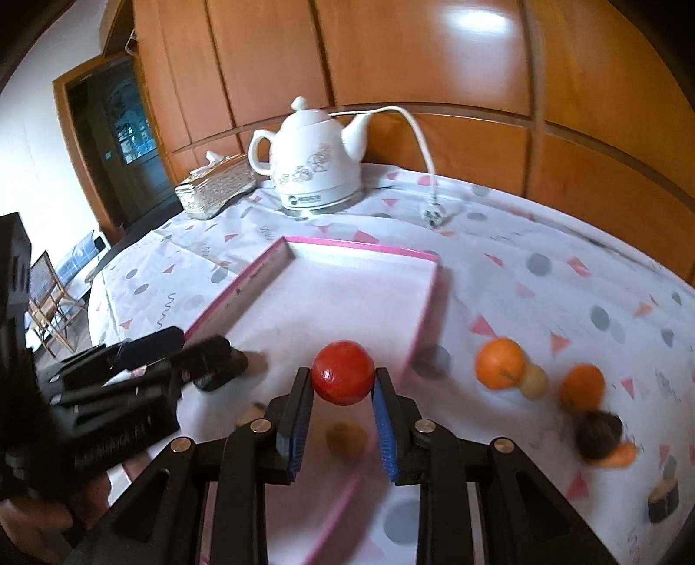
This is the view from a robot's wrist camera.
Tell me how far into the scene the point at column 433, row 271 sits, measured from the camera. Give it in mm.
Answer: 228 mm
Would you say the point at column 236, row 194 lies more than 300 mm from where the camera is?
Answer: yes
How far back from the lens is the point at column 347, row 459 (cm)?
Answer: 15.2 cm
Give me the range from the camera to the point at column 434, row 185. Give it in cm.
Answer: 31.1 cm
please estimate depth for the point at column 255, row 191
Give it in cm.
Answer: 58.8 cm
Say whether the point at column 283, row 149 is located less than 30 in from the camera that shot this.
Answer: yes
